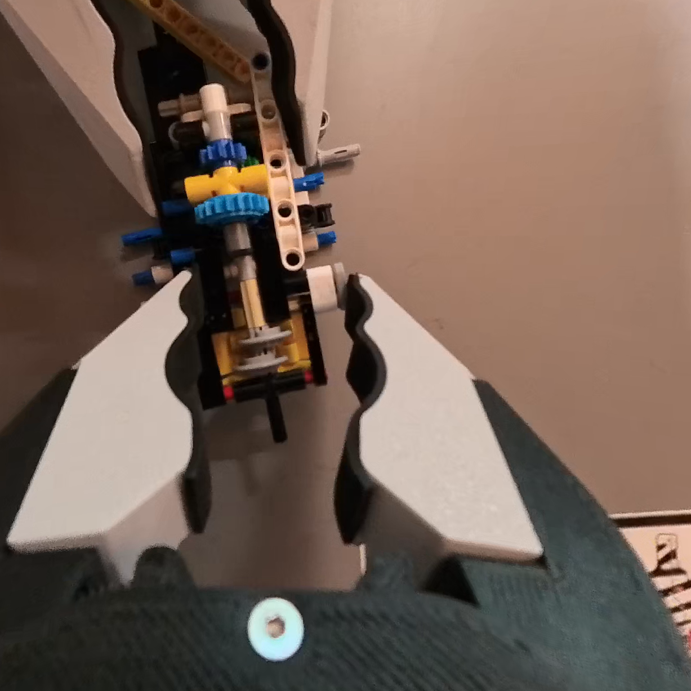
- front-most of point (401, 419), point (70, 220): Point (401, 419).
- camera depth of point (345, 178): 19 cm.
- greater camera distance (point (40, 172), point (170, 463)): Point (40, 172).
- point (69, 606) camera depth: 5 cm.
